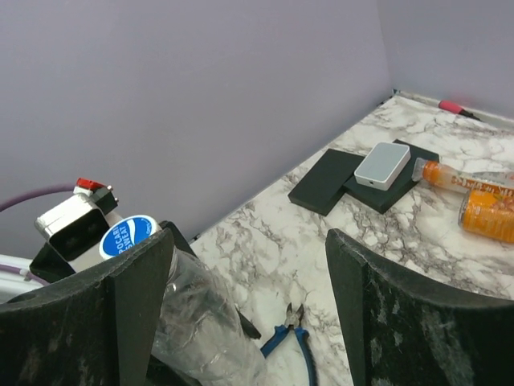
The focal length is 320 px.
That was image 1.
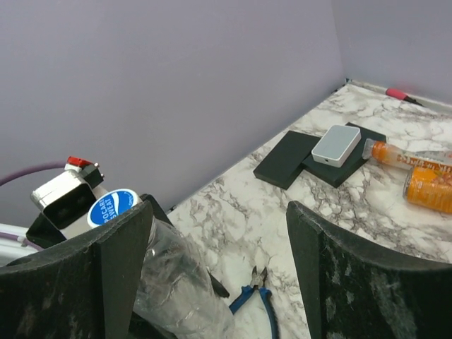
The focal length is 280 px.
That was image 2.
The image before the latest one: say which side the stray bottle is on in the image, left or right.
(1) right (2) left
(1)
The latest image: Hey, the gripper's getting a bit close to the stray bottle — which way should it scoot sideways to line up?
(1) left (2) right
(2)
